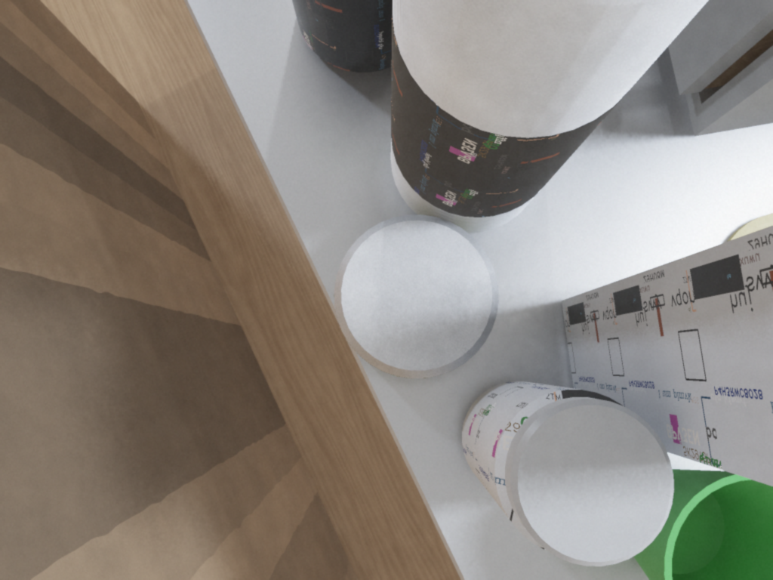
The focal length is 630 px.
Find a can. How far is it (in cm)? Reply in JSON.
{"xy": [416, 296], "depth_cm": 32.2}
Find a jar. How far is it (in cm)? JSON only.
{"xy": [571, 470], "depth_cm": 21.7}
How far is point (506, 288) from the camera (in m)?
0.358
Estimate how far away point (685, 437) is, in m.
0.221
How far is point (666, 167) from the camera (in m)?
0.365
